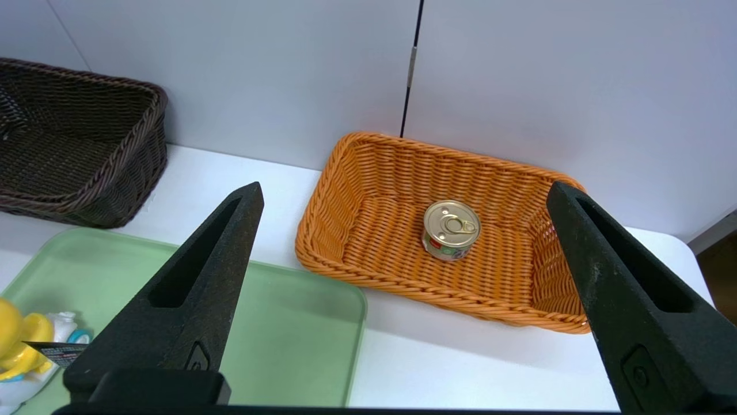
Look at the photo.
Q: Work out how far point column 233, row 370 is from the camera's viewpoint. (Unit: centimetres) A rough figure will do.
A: 37
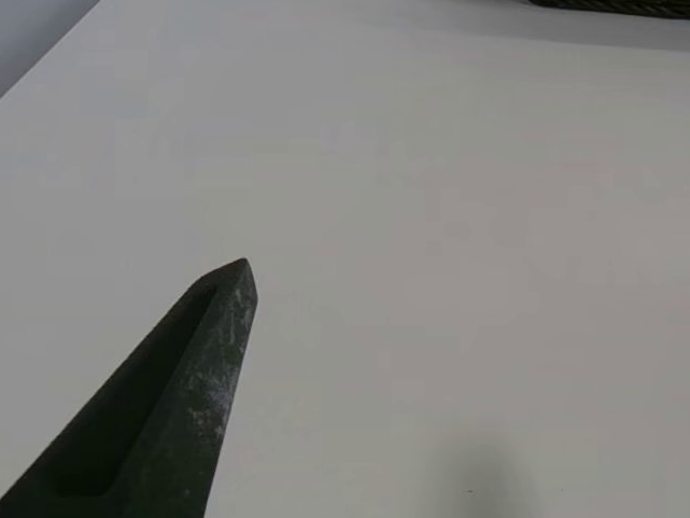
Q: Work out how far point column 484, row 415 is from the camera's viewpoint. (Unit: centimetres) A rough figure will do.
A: 21
